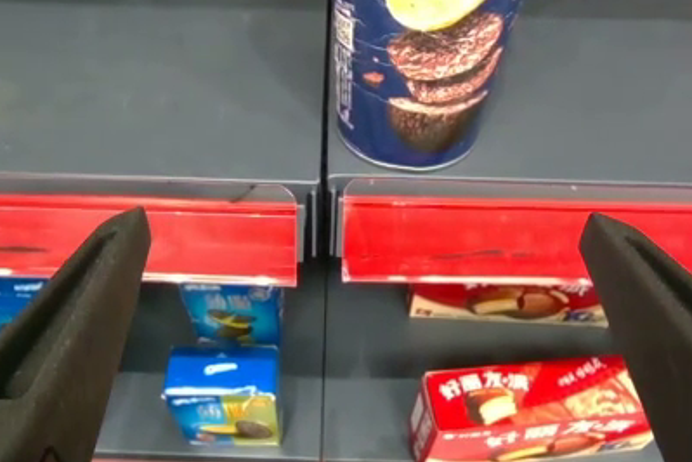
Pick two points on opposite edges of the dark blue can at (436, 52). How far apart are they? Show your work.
Real size ≈ 6.8 cm
Endpoints: (333, 52), (503, 52)
Size in pixels = 503 − 333 = 170 px
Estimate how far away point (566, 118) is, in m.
0.278
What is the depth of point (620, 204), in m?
0.256
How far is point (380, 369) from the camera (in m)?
0.664
